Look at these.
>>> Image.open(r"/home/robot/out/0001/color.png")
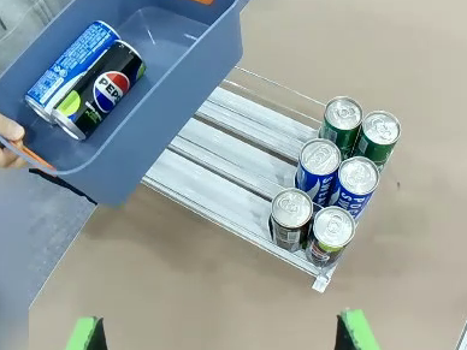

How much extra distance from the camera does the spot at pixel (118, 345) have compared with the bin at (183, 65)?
Roughly 13.2 cm.
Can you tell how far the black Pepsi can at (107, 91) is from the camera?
49.8 cm, roughly.
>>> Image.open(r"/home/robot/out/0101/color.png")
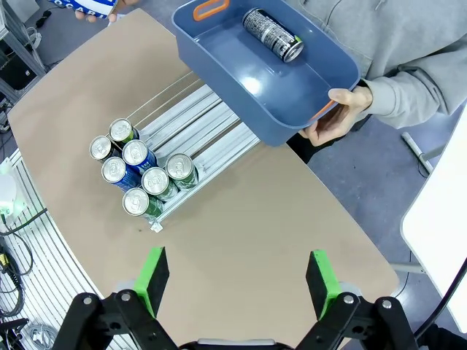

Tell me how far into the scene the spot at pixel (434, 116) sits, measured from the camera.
Roughly 170.9 cm.
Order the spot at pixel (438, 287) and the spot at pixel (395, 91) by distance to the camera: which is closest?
I'd say the spot at pixel (395, 91).
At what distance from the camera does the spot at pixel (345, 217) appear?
About 61.8 cm.
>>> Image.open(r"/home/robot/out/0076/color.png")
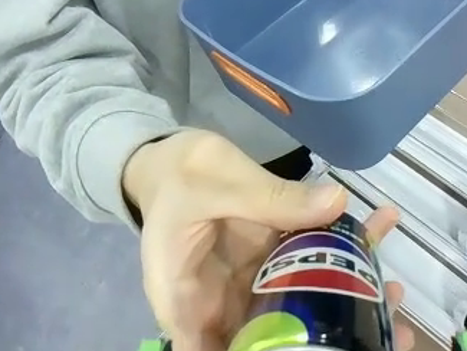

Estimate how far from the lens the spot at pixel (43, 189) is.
About 203.8 cm.
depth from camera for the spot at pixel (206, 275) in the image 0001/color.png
It's roughly 61.9 cm from the lens.
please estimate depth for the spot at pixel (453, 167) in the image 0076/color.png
58.4 cm, roughly.
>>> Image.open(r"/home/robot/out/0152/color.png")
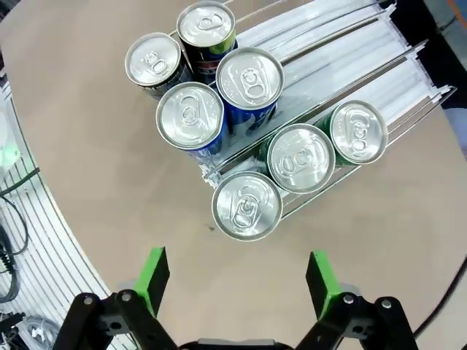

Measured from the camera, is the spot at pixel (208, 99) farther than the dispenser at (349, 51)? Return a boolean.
false
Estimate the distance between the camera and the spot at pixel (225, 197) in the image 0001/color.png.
Close to 66.2 cm.
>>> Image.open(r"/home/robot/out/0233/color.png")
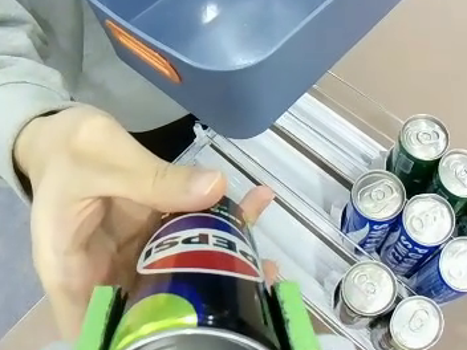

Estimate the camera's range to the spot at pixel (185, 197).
Looks like 19.2 cm.
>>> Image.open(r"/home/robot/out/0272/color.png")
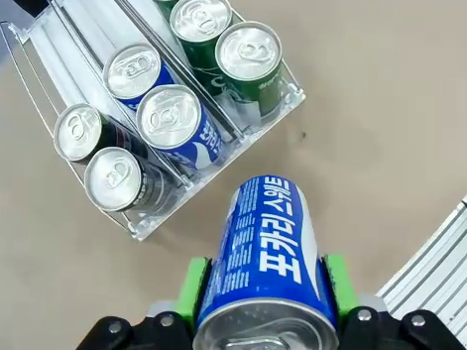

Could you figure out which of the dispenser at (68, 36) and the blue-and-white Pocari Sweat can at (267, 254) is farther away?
That's the dispenser.
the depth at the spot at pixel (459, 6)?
It's roughly 39.0 cm from the lens.
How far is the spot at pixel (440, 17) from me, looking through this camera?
Close to 39.2 cm.
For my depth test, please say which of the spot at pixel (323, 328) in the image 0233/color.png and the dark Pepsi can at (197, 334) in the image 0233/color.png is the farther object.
The spot at pixel (323, 328) in the image 0233/color.png is the farther one.
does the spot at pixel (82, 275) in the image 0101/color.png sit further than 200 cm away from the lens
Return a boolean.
false
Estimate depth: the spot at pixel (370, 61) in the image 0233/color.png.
Looks like 66.2 cm.
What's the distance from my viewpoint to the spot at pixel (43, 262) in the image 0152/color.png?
It's about 47.6 cm away.
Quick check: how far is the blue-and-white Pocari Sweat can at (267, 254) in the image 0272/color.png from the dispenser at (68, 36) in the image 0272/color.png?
It's about 46.6 cm.
